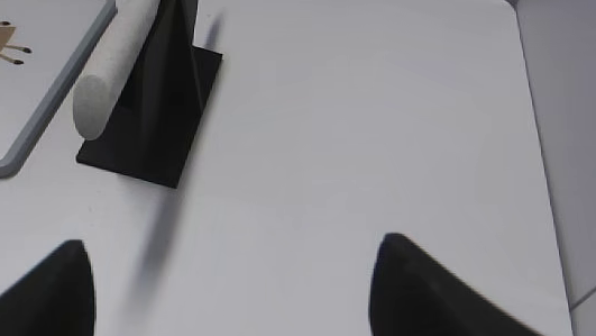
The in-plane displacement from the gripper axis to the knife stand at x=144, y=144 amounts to 6 cm left and 8 cm down.
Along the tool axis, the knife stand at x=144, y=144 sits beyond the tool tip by 27 cm.
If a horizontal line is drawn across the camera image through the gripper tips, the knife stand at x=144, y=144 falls above it.
